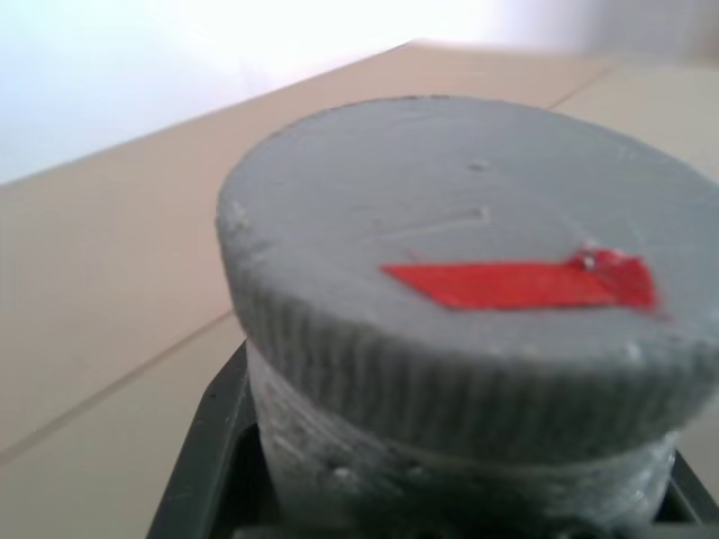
Input: What depth would a depth sensor at the camera report for the jar at (x=338, y=460)?
[A] 42 mm
[B] 86 mm
[C] 30 mm
[D] 60 mm
Output: [D]
Input: What depth would a depth sensor at the camera report for the grey lid at (x=472, y=258)?
[A] 53 mm
[B] 33 mm
Output: [A]
Input: What depth would a depth sensor at the camera report for the spot at pixel (x=270, y=219)?
[A] 57 mm
[B] 119 mm
Output: [A]
Input: What depth would a depth sensor at the camera report for the spot at pixel (x=439, y=304)?
[A] 23 mm
[B] 49 mm
Output: [B]
Input: What depth would a depth sensor at the camera report for the spot at pixel (x=394, y=375)?
[A] 90 mm
[B] 49 mm
Output: [B]
